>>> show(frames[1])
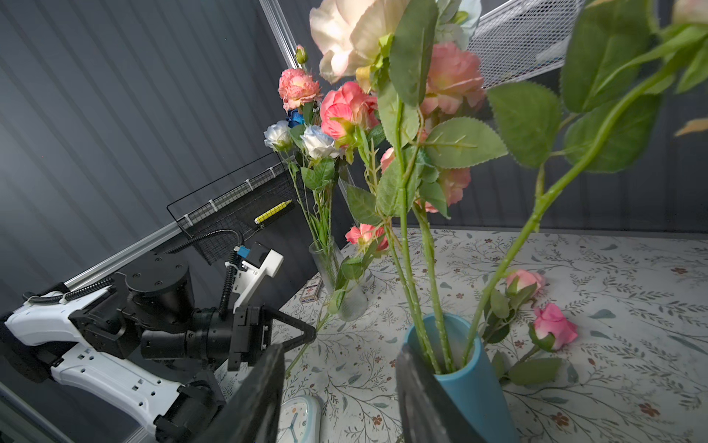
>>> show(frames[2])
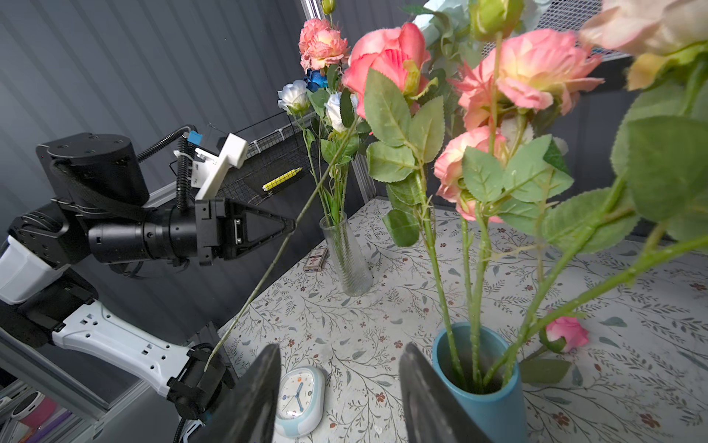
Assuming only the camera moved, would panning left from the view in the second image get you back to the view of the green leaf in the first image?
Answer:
Yes
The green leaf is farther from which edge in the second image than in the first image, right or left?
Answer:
Right
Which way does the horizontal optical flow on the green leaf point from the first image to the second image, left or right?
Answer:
Left
